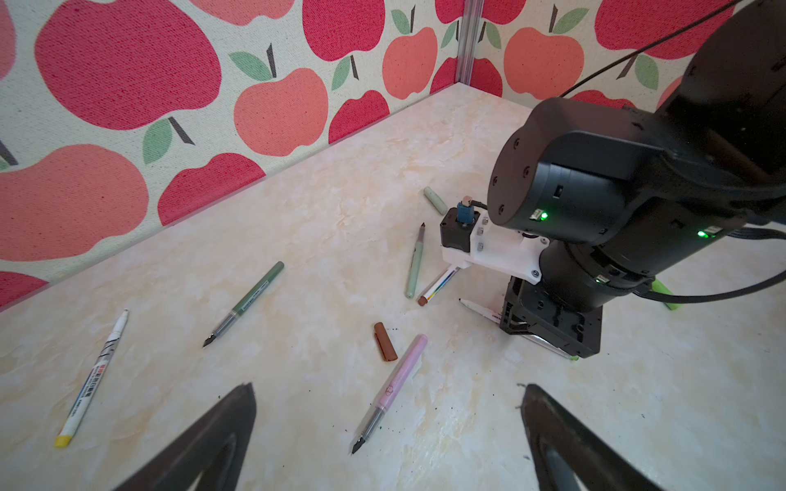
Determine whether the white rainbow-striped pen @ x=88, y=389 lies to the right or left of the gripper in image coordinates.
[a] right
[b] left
b
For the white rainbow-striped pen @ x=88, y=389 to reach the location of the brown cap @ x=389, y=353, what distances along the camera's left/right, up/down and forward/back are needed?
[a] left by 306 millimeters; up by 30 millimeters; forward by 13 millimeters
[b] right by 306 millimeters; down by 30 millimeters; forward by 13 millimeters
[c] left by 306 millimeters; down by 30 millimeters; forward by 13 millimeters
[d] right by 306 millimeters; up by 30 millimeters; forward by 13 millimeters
d
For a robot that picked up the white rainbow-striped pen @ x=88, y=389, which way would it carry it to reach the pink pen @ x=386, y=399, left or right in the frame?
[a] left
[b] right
b
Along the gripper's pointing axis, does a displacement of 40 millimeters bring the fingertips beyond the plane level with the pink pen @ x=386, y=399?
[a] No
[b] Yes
a
